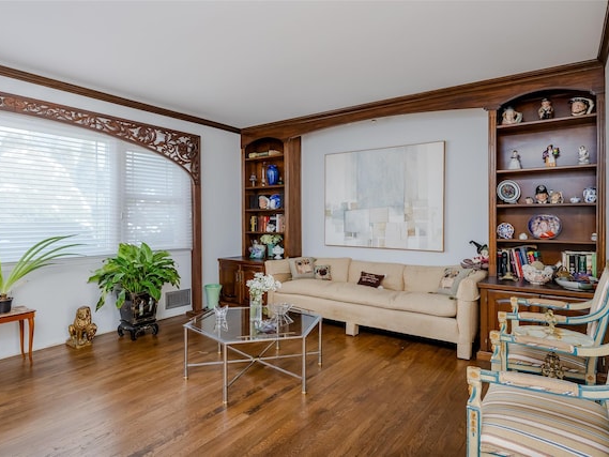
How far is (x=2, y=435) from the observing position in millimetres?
2176

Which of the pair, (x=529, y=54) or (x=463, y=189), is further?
(x=463, y=189)

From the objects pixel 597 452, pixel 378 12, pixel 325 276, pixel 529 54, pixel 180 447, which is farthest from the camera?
pixel 325 276

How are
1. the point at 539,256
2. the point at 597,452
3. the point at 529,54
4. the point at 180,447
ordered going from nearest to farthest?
the point at 597,452, the point at 180,447, the point at 529,54, the point at 539,256

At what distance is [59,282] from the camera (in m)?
3.77

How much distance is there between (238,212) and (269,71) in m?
2.73

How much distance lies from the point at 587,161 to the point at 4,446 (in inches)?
188

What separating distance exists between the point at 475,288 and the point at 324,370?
1584mm

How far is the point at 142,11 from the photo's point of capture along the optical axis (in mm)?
2415

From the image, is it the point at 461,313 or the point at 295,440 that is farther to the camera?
the point at 461,313

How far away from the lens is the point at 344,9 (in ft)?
7.88

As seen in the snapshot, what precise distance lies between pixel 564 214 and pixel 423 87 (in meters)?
1.84

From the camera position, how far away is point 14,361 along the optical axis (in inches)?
131

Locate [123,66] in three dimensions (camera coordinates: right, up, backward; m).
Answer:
(-1.60, 1.43, -3.31)

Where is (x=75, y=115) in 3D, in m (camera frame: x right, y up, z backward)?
(-2.33, 1.15, -3.79)

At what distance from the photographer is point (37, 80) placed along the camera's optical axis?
349 centimetres

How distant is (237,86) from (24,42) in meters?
1.74

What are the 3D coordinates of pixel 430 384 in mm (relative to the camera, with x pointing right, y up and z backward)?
(967, -1197, -2885)

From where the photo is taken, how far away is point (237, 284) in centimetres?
522

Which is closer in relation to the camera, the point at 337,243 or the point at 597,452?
the point at 597,452

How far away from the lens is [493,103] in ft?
12.0

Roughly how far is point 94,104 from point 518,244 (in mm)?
4646

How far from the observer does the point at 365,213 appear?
4919 mm
